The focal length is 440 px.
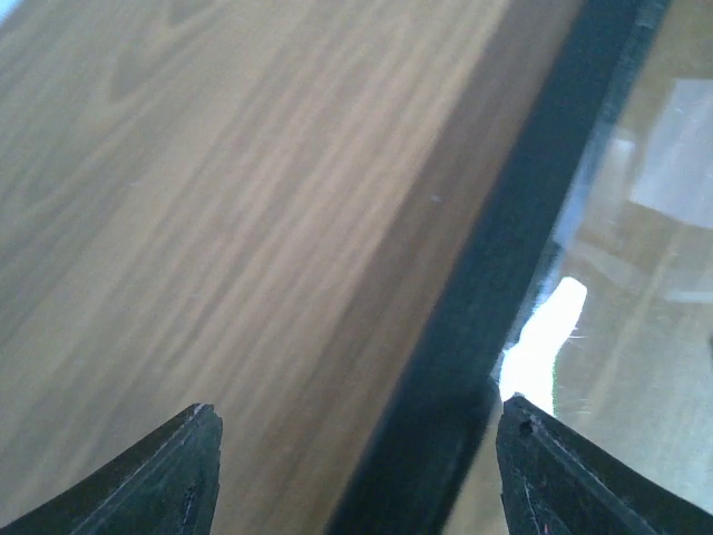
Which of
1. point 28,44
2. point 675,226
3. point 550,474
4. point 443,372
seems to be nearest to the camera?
point 550,474

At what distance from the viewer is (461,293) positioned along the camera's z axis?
103mm

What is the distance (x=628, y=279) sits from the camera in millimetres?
126

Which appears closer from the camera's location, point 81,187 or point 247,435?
point 247,435

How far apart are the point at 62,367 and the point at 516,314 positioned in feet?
0.417

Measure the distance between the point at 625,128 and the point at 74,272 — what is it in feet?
0.593

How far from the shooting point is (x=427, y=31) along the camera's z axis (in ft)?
0.503

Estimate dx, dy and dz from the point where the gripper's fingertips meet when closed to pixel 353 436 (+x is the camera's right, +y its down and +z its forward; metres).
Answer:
(-0.001, 0.010, 0.023)

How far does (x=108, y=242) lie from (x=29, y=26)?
0.318 ft

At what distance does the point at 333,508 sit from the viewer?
114 mm

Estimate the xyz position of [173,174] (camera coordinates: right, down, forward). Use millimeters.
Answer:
(-60, -32, 143)

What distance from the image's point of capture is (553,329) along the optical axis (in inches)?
4.86

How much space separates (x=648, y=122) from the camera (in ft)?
0.458

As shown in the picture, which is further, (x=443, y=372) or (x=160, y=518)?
(x=443, y=372)

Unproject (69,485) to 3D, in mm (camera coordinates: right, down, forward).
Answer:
(-78, 58, 118)

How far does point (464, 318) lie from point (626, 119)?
9.5cm

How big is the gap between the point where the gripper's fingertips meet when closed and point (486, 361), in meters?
0.033

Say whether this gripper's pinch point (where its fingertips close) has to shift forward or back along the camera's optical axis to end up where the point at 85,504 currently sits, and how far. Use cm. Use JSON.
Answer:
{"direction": "back", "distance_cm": 3.8}

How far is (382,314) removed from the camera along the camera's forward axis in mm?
127

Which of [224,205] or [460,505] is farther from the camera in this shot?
[224,205]

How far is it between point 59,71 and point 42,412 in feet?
0.389

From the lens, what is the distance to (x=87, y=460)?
0.393 feet

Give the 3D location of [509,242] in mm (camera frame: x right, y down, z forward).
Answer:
(37, -7, 105)

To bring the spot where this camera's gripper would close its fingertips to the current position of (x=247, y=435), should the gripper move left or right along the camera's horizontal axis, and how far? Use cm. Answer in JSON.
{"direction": "left", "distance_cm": 3.0}

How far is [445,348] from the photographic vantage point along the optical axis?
0.101 m

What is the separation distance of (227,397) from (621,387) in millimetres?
109

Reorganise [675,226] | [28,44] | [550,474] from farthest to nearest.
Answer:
[28,44] > [675,226] > [550,474]
